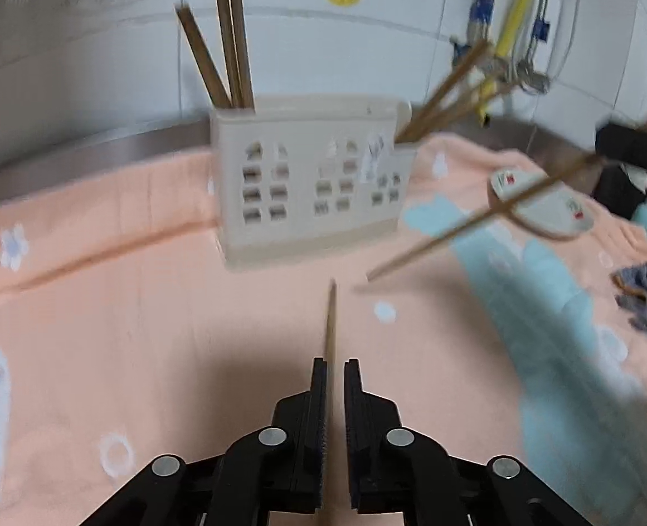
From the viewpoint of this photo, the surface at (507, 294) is 13 inches away.
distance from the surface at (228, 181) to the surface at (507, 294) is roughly 11 inches
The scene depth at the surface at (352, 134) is 10 inches.
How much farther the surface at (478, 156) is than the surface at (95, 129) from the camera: 9 inches.
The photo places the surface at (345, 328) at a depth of 10 inches.
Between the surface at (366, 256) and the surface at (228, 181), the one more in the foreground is the surface at (228, 181).
